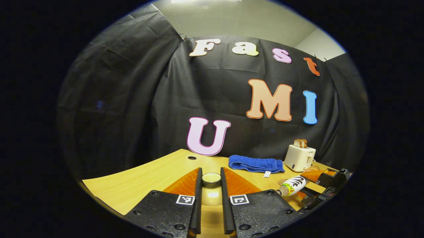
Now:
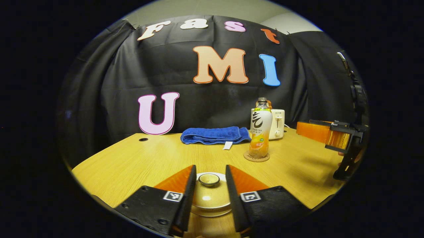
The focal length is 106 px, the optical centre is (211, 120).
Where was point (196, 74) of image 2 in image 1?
[249, 109]
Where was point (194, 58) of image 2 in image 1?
[248, 91]
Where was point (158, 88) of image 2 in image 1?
[211, 113]
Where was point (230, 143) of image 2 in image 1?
[269, 172]
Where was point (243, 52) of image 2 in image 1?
[290, 89]
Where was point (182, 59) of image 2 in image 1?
[236, 90]
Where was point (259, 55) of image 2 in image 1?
[303, 92]
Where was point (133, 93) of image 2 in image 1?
[185, 111]
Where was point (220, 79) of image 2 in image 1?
[268, 116]
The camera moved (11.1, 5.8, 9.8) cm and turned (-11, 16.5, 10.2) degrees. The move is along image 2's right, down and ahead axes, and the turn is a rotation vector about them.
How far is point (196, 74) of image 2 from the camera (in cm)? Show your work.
Match in image 1: (249, 109)
Lens distortion: too large to triangulate
Depth by eye ≈ 57.1 cm
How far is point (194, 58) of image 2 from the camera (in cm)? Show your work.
Match in image 1: (248, 91)
Lens distortion: too large to triangulate
Depth by eye ≈ 55.4 cm
